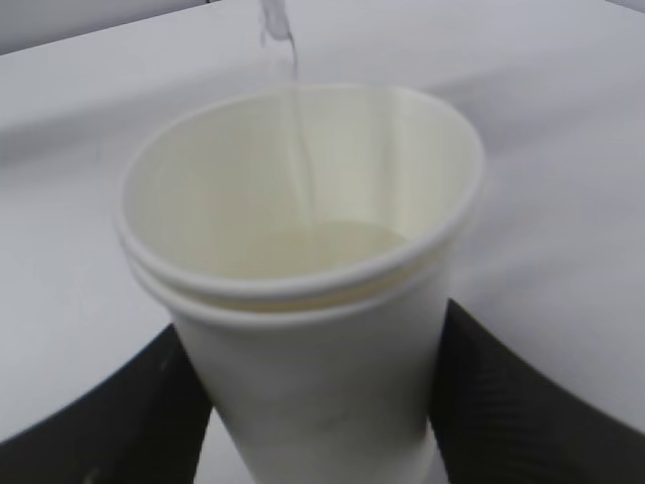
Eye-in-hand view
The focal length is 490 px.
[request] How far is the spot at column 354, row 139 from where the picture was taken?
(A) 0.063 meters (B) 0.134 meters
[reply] B
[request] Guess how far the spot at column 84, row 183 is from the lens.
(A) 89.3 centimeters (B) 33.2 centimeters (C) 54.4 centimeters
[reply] B
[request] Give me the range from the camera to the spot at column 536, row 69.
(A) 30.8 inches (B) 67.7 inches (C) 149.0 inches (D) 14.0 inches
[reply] D
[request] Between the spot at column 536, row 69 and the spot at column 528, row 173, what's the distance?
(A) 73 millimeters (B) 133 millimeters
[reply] B
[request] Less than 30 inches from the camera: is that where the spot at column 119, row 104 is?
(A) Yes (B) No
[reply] A
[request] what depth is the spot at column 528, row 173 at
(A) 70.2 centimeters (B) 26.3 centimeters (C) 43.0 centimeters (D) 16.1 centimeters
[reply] B
